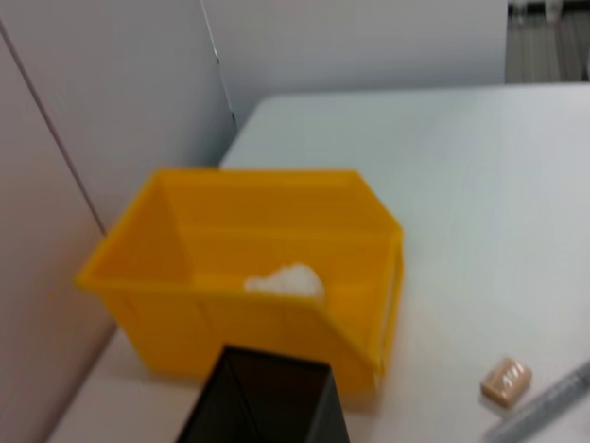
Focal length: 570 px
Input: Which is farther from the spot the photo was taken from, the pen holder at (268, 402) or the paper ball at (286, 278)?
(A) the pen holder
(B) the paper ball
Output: (B)
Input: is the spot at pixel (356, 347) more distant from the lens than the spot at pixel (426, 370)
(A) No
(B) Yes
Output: (A)
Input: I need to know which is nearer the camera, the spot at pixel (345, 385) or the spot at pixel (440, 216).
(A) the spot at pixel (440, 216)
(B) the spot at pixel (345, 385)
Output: (B)
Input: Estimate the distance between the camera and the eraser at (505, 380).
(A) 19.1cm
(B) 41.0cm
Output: (B)
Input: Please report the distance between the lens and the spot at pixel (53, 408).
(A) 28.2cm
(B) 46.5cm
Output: (B)
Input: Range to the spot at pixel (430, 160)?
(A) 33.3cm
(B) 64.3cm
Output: (B)
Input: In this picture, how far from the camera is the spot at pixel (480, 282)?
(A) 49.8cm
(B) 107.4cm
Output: (A)
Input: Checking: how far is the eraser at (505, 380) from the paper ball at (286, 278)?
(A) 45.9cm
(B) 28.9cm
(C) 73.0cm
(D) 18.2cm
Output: (D)
